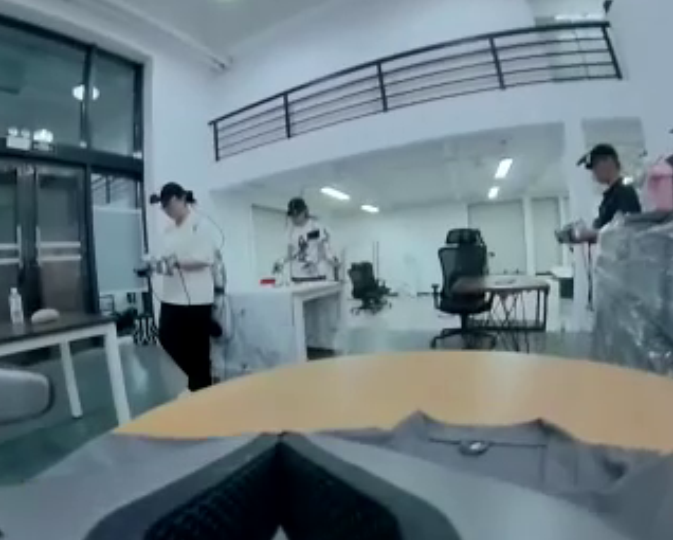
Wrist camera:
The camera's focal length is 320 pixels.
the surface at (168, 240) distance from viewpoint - 207 centimetres
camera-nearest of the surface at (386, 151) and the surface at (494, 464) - The surface at (494, 464)
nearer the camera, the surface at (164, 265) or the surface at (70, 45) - The surface at (164, 265)
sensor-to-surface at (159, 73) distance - 420 centimetres
